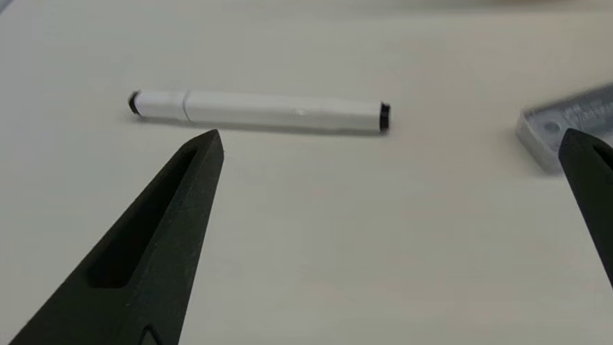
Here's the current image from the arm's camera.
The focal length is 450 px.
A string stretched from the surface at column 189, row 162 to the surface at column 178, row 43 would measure 247 mm.
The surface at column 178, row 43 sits 333 mm from the camera.
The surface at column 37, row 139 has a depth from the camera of 291 mm.
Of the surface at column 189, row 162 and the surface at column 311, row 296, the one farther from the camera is the surface at column 311, row 296.
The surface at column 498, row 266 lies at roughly 187 mm from the camera.
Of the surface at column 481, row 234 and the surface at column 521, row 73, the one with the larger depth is the surface at column 521, row 73.
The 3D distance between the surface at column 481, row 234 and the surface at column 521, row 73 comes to 119 mm.
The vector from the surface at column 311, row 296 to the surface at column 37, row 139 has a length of 202 mm.
